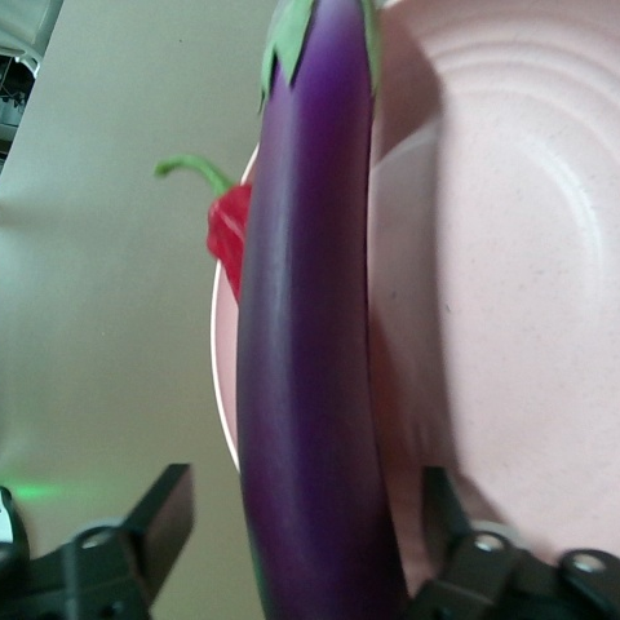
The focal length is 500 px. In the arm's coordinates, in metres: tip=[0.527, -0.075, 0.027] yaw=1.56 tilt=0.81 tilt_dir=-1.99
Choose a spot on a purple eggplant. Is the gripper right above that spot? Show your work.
Purple eggplant: at (324, 548)
Where the gripper would land: (366, 494)
Error right in the picture ≈ 0.039 m, ignoring height (the point only appears left of the landing spot because of the viewpoint)
Error up in the picture ≈ -0.002 m
Picture right, in the arm's axes = (cos(yaw), sin(yaw)) = (cos(1.56), sin(1.56)) = (0.011, 1.000)
Picture up, in the arm's axes = (-sin(yaw), cos(yaw)) = (-1.000, 0.011)
Move = error right × picture right + error up × picture up = 0.039 × (0.011, 1.000) + (-0.002) × (-1.000, 0.011) = (0.002, 0.039) m
Goal = tip + move = (0.527, -0.075) + (0.002, 0.039) = (0.529, -0.036) m
Length of the move = √(0.002² + 0.039²) = 0.039 m
Lined up (within 0.02 m)? 0.039 ≥ 0.02, so no
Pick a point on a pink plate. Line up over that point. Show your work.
Pink plate: at (559, 184)
Where the gripper would land: (366, 494)
Error right in the picture ≈ 0.082 m
Error up in the picture ≈ 0.094 m
Picture right, in the arm's axes = (cos(yaw), sin(yaw)) = (cos(1.56), sin(1.56)) = (0.011, 1.000)
Picture up, in the arm's axes = (-sin(yaw), cos(yaw)) = (-1.000, 0.011)
Move = error right × picture right + error up × picture up = 0.082 × (0.011, 1.000) + 0.094 × (-1.000, 0.011) = (-0.093, 0.083) m
Goal = tip + move = (0.527, -0.075) + (-0.093, 0.083) = (0.434, 0.008) m
Length of the move = √((-0.093)² + 0.083²) = 0.125 m
Lined up already (within 0.02 m)? 0.125 ≥ 0.02, so no
